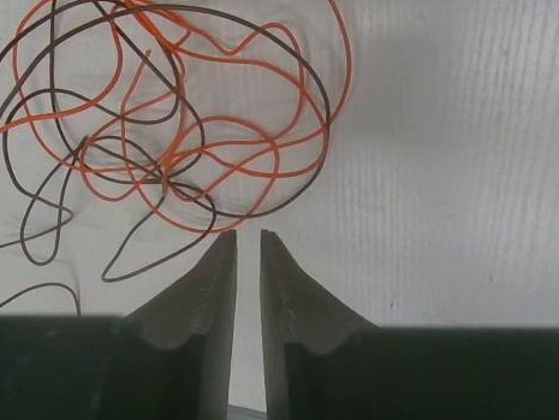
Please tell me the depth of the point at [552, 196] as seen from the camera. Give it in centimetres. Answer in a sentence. From the lens, the point at [552, 196] is about 20.0 cm away.
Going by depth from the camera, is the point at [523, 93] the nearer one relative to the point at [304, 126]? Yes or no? Yes
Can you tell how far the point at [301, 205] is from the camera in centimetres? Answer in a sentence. The point at [301, 205] sits 23.2 cm from the camera.
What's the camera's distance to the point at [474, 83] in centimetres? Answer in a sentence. The distance between the lens and the point at [474, 83] is 19.1 cm.
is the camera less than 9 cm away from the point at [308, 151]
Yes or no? No
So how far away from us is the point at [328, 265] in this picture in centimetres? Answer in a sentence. The point at [328, 265] sits 24.0 cm from the camera.
